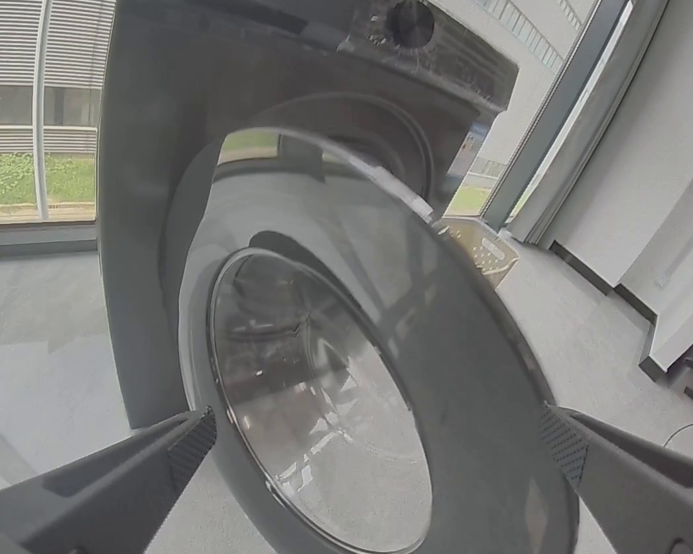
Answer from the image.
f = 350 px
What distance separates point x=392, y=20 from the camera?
1.0 ft
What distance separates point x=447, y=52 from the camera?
1.2 ft
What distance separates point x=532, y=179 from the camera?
6.8 ft
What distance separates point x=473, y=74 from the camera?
1.4 ft
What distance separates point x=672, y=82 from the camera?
4.7 ft
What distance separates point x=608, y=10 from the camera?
4.4 ft
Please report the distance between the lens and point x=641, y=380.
4.7 ft
